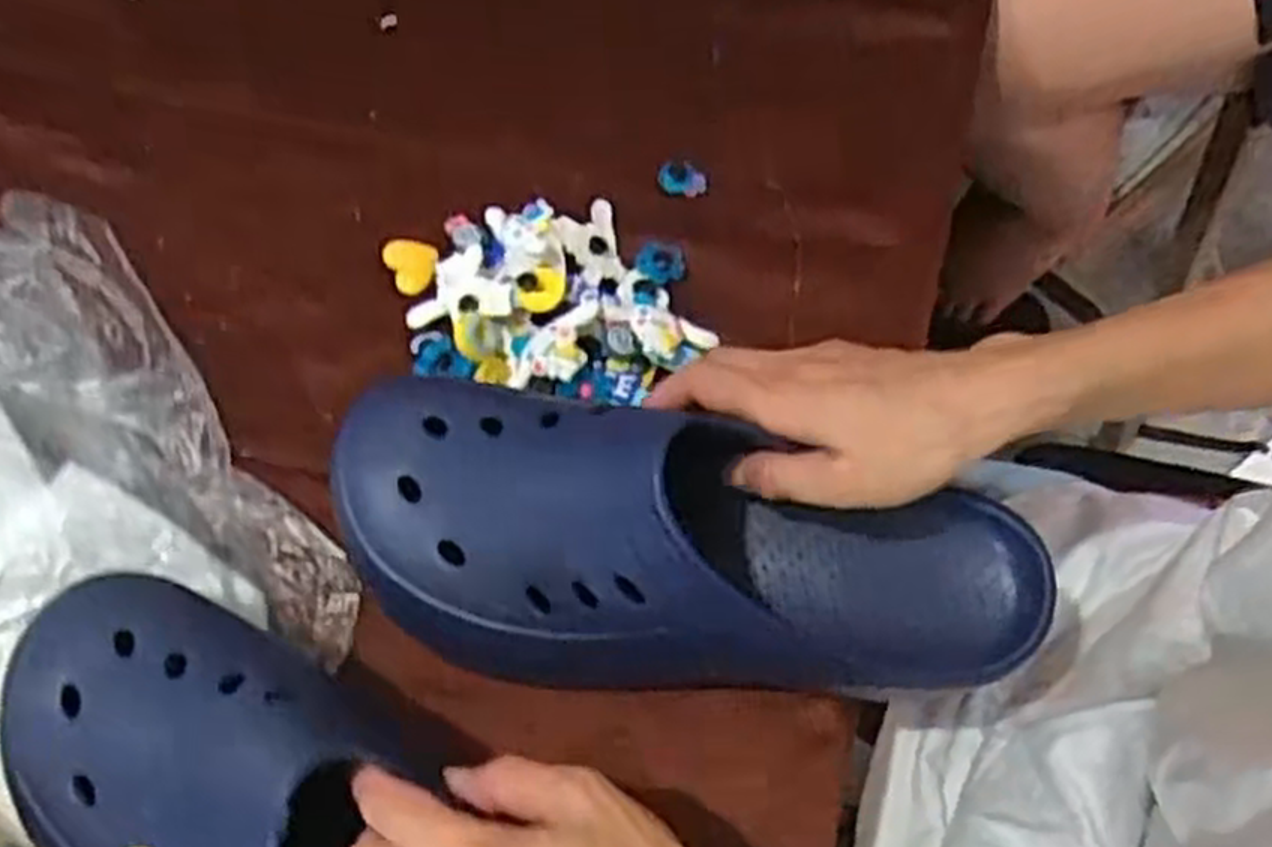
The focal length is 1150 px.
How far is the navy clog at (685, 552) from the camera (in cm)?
47.9
